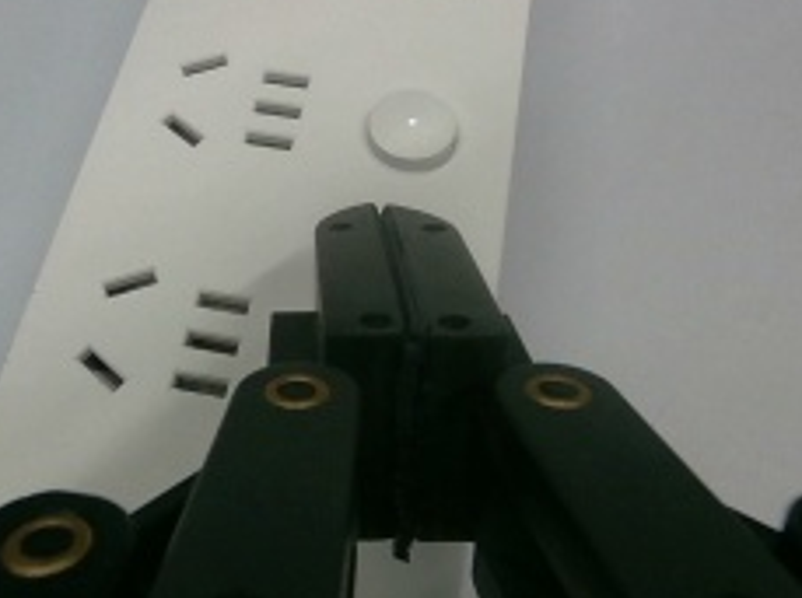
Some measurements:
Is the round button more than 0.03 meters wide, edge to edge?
no
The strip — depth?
~0.117 meters
